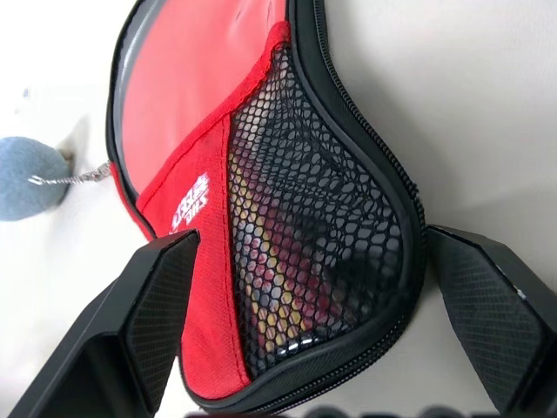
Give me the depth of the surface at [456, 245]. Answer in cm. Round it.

Approx. 8cm

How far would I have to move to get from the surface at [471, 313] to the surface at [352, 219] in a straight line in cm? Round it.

Approx. 4cm

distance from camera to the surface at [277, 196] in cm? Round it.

Approx. 11cm

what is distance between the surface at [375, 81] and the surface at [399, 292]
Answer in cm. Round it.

Approx. 8cm

